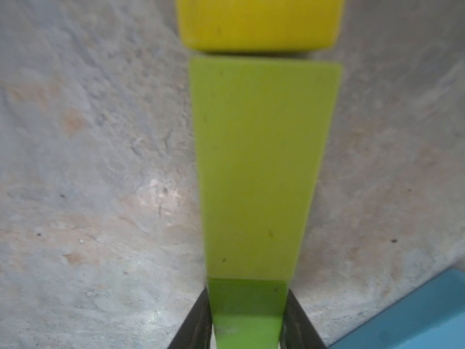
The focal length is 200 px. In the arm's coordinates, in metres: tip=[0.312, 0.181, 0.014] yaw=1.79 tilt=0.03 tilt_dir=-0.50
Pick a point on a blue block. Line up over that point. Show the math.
Blue block: at (452, 313)
Going straight down, the gripper lands at: (246, 296)
Offset right in the image ≈ 0.084 m
Offset up in the image ≈ 0.010 m, after correcting for the viewing angle (in raw pixels, the point is below the landing spot)
Image right, in the arm's axes = (cos(yaw), sin(yaw)) = (cos(1.79), sin(1.79)) = (-0.217, 0.976)
Image up, in the arm's axes = (-sin(yaw), cos(yaw)) = (-0.976, -0.217)
Move = offset right * image right + offset up * image up = 0.084 * (-0.217, 0.976) + 0.010 * (-0.976, -0.217) = (-0.028, 0.080) m
Target = tip + move = (0.312, 0.181) + (-0.028, 0.080) = (0.284, 0.261) m
Distance to move = sqrt((-0.028)^2 + 0.080^2) = 0.085 m
Lined up already (within 0.02 m)? 0.085 >= 0.02, so no
